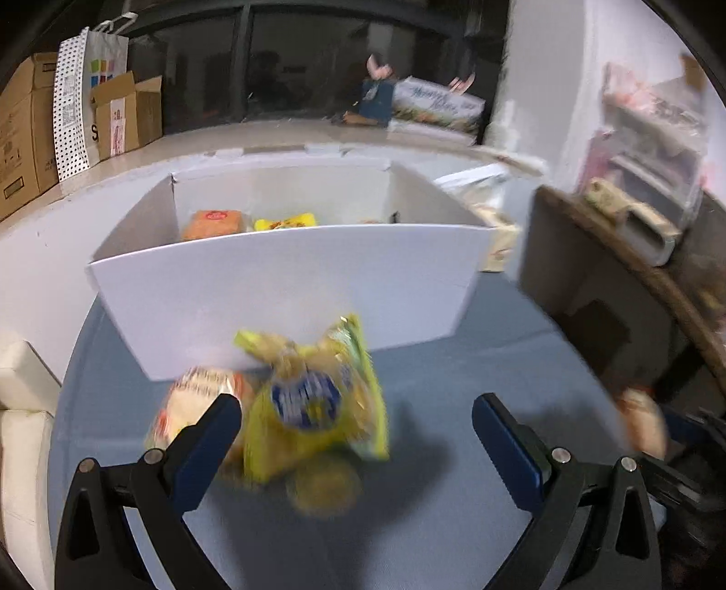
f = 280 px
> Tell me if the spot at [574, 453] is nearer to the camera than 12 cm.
No
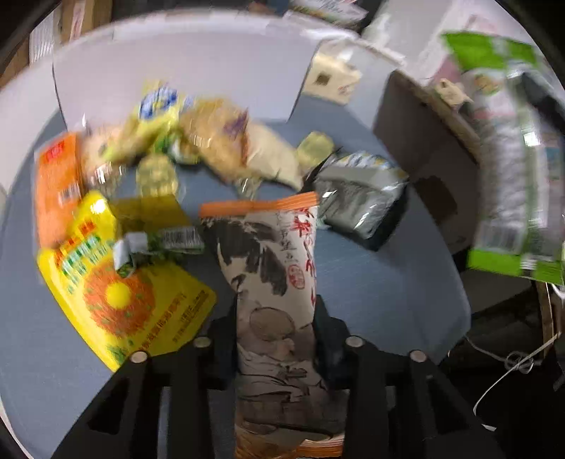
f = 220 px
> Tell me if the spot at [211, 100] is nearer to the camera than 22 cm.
Yes
